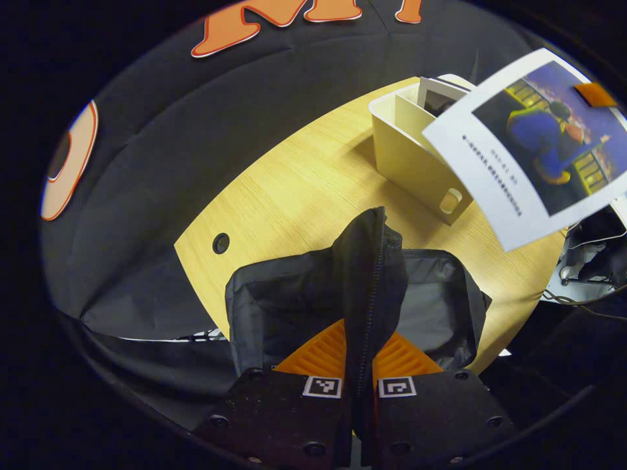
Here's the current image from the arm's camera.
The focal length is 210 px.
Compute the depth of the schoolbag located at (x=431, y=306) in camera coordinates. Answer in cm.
28.3 cm
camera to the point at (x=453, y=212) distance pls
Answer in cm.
31.7 cm
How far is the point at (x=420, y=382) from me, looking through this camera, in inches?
2.1 in
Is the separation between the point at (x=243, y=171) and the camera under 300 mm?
Nope
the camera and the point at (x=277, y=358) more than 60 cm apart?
Nope
